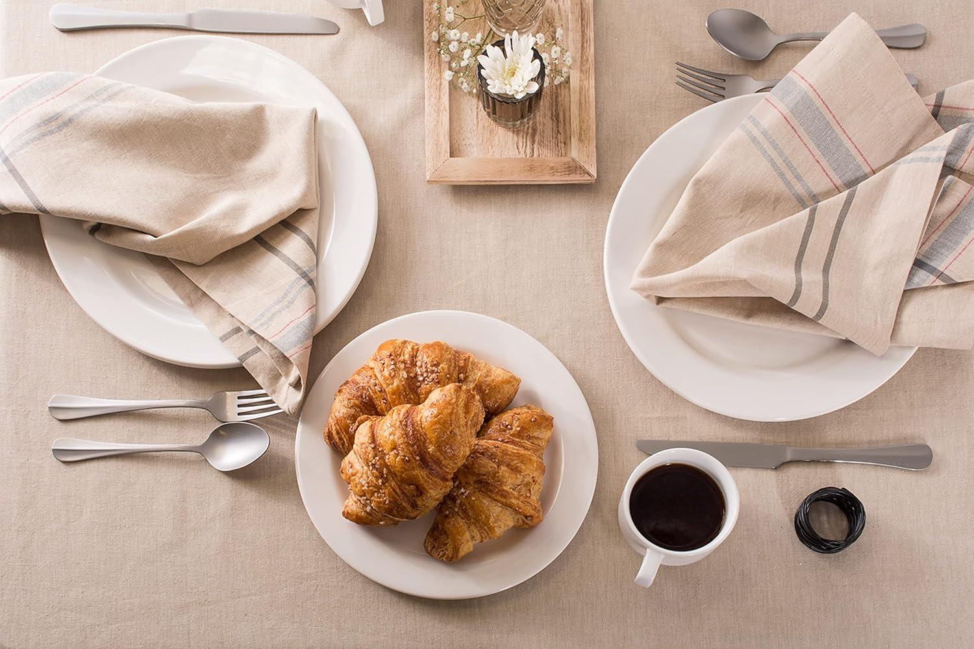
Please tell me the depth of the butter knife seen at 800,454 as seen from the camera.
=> Somewhere near 0.746 m.
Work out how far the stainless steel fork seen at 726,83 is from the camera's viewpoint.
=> Roughly 0.777 m from the viewpoint.
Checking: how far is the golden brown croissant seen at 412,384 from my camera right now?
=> 0.690 m, roughly.
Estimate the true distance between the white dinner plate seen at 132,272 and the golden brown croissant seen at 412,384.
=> It's about 0.246 m.
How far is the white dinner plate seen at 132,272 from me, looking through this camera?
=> It's about 0.745 m away.
